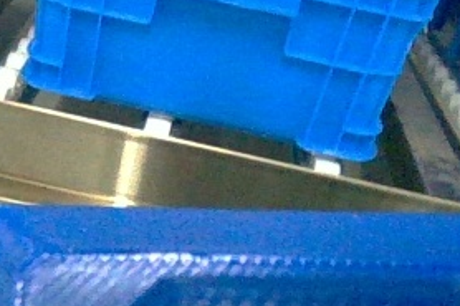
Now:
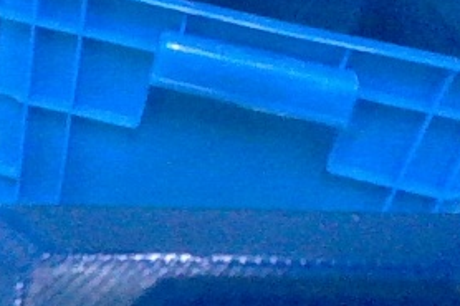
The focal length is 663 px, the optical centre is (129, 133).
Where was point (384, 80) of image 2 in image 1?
out of view
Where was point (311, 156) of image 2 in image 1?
[273, 44]
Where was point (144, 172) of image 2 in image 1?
[154, 60]
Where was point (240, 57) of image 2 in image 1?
out of view
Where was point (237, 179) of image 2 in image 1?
[221, 63]
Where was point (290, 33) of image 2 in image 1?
out of view
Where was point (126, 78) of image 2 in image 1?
out of view
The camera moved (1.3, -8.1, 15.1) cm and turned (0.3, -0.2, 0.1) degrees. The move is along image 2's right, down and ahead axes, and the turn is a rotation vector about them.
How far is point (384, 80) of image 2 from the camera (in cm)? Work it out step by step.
Same point in image 1: out of view, so can't triangulate
Depth: about 33.4 cm
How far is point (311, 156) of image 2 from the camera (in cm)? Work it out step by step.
Same point in image 1: (273, 44)
Lens distortion: small
With the camera's turn undone = (273, 44) rotated by (-0.3, 0.2, -0.1) degrees = (275, 47)
Parallax in y = 47 - 156 = -109 px
Pixels from centre = 47 - 133 = -86 px
Depth = (focal length * move down - pixels from centre * move ahead) / parallax = (663 * (-8.1) - (-86) * 15.1) / (-109) = (-5370.3 - (-1298.6)) / (-109) = -4071.7 / (-109) = 37.4 cm
